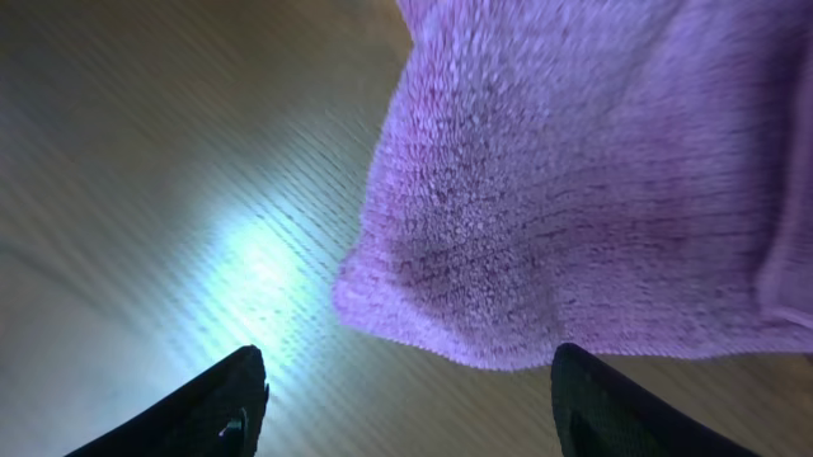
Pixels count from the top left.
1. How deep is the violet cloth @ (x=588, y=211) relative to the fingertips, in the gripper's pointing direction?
roughly 7.1 centimetres
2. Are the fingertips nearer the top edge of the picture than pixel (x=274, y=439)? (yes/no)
yes
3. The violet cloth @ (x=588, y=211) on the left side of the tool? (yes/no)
no
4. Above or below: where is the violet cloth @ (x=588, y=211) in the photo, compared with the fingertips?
above
